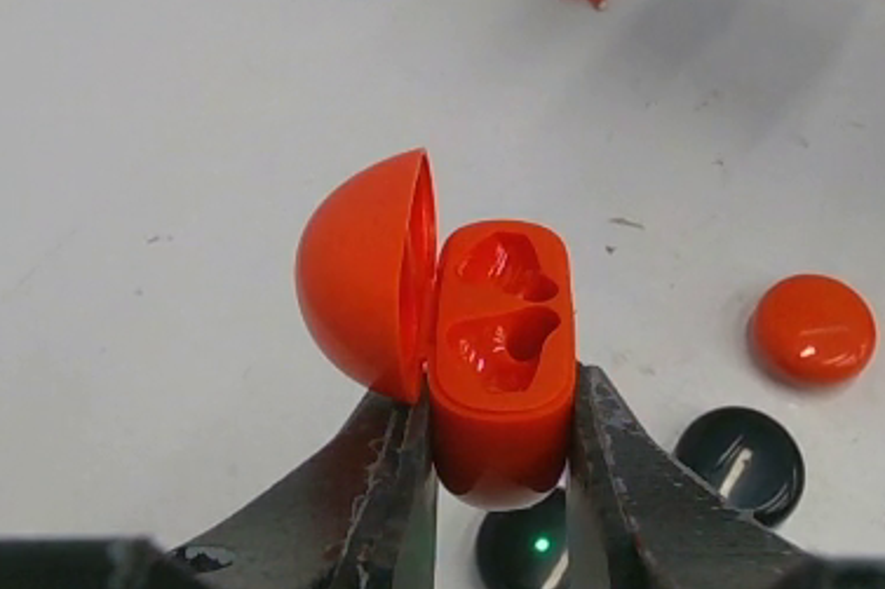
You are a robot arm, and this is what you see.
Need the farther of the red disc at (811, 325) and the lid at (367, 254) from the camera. The red disc is more distant.
